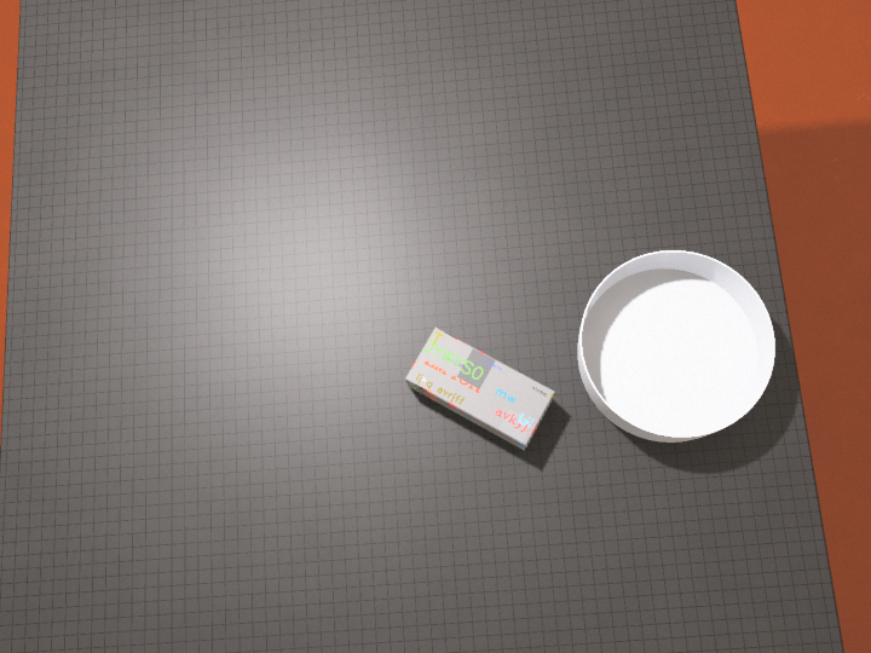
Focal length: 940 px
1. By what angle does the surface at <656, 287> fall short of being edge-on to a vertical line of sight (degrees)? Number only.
90
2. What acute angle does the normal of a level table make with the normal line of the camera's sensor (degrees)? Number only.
14
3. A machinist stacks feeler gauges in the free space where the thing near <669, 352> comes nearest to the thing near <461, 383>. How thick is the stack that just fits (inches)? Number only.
0.9
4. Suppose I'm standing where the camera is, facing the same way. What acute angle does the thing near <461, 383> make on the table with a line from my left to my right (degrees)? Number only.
30
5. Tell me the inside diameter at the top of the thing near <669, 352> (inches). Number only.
5.1
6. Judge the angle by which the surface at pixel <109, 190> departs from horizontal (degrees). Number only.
0
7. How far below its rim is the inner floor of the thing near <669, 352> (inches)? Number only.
1.4
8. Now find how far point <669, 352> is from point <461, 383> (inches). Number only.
6.1
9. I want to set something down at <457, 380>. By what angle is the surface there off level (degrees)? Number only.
0
